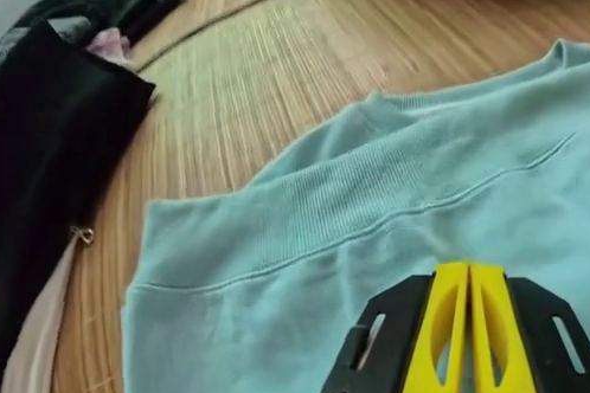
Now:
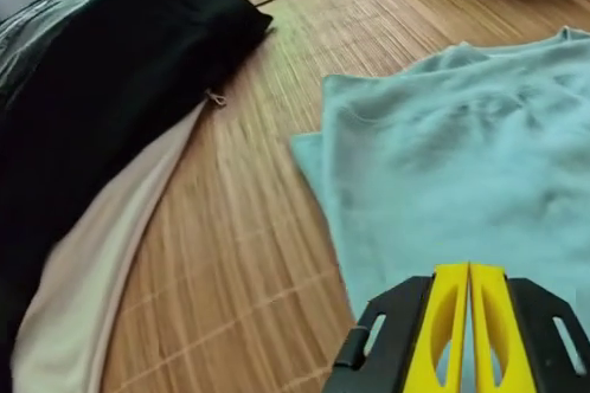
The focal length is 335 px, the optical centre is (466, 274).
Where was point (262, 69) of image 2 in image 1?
[130, 177]
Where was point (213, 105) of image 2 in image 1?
[82, 245]
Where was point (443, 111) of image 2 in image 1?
[295, 311]
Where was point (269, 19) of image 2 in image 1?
[151, 87]
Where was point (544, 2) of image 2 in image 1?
[538, 3]
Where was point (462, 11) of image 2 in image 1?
[400, 33]
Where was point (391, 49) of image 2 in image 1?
[271, 130]
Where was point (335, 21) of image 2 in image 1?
[221, 80]
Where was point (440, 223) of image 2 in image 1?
out of view
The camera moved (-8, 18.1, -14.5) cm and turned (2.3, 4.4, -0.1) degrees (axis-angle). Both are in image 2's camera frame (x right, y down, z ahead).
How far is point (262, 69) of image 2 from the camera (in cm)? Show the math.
In image 1: (130, 177)
Lens distortion: too large to triangulate
Depth ≈ 34.1 cm
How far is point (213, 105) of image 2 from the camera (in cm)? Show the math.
In image 1: (82, 245)
Lens distortion: too large to triangulate
Depth ≈ 31.0 cm
